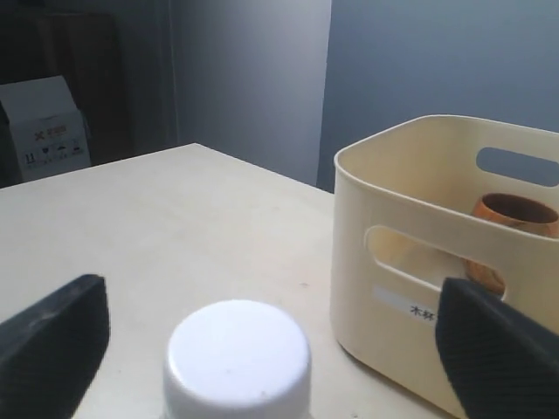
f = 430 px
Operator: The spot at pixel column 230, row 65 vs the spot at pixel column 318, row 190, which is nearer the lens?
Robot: the spot at pixel column 318, row 190
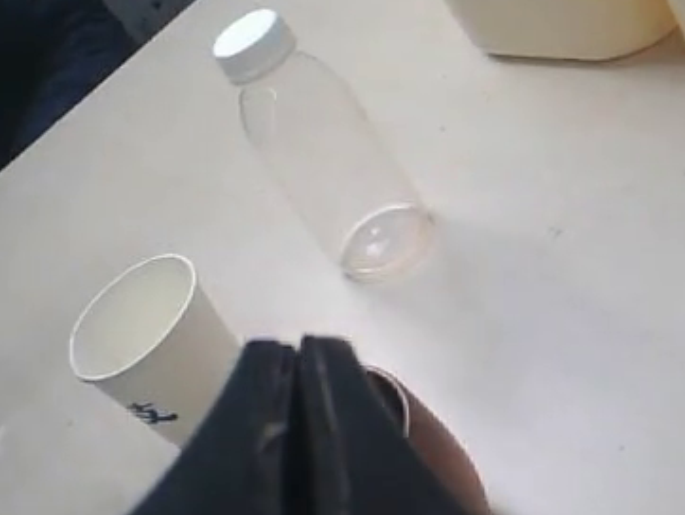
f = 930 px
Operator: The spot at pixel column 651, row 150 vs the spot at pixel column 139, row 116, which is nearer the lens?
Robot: the spot at pixel column 651, row 150
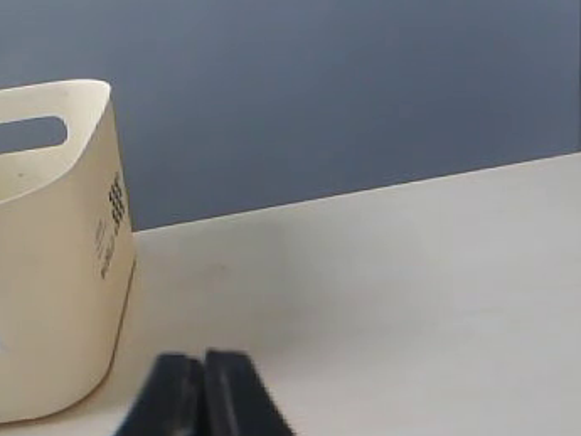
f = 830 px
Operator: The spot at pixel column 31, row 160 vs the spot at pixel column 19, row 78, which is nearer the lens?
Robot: the spot at pixel column 31, row 160
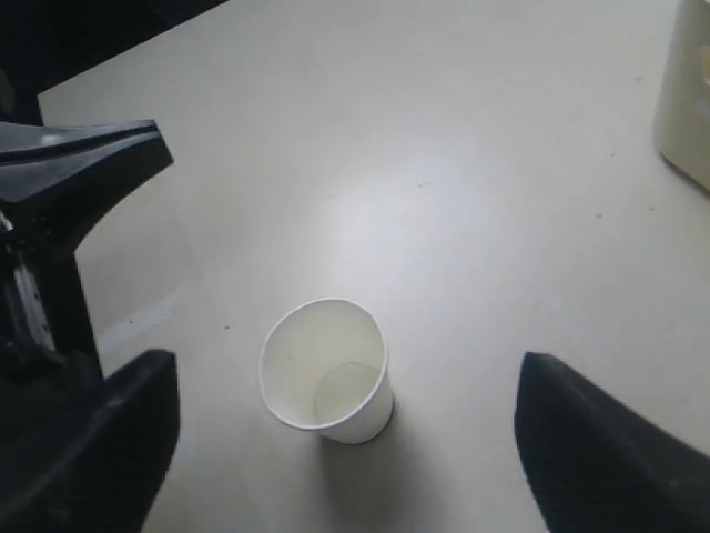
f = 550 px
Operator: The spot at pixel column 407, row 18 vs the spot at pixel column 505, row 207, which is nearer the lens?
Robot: the spot at pixel column 505, row 207
